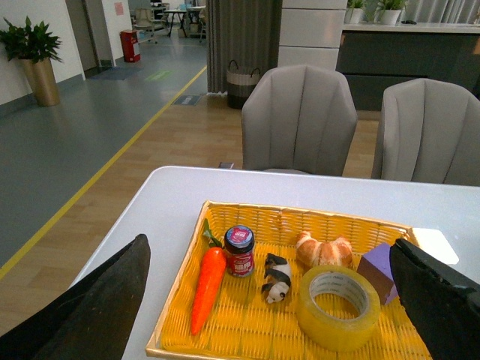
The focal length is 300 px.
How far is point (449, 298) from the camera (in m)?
0.073
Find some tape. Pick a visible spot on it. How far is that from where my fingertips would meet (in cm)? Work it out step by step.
Where the fingertips would meet: pixel (265, 246), depth ≈ 10.2 cm
Tape: pixel (333, 334), depth ≈ 37.9 cm
Ahead = object depth - fingertip depth = 37.9 - 10.2 = 27.7 cm
Right of the fingertips ≈ 11.1 cm
Down from the fingertips ≈ 17.1 cm
Straight-line distance = √(ahead² + right² + down²) = √(27.7² + 11.1² + 17.1²) = 34.4 cm
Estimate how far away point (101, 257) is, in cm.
55.7
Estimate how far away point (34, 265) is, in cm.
148.1
